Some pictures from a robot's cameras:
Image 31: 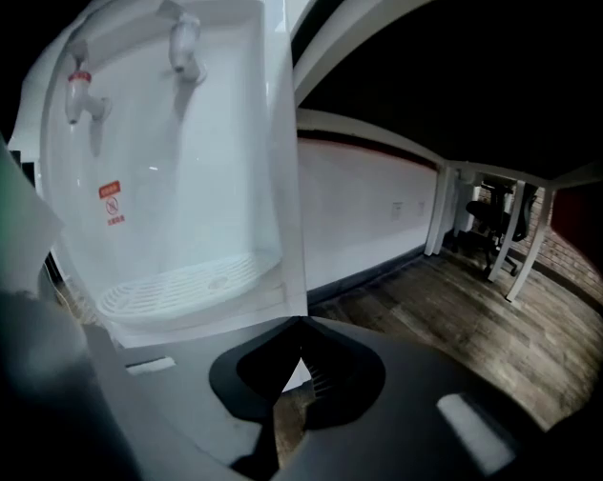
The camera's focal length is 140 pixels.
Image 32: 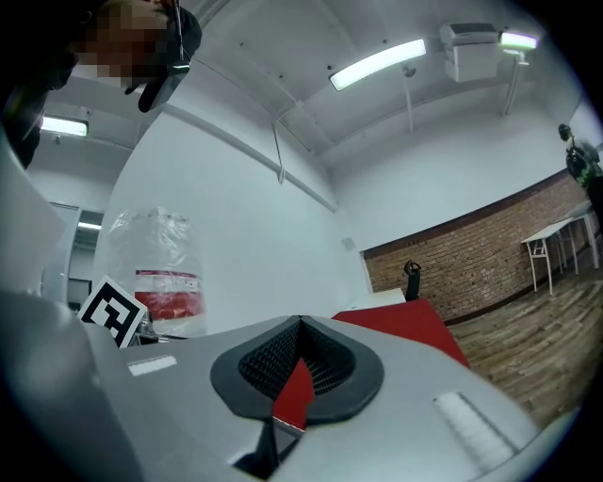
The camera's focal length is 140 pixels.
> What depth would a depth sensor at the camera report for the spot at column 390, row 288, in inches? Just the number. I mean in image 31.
26.6
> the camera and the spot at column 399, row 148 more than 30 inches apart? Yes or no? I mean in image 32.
yes
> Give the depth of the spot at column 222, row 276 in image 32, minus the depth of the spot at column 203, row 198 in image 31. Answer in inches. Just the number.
17.9
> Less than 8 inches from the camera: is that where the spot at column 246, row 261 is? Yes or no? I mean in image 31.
yes
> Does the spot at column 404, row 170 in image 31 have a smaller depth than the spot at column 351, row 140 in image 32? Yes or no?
yes
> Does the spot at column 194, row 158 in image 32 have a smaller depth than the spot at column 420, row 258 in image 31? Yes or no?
yes
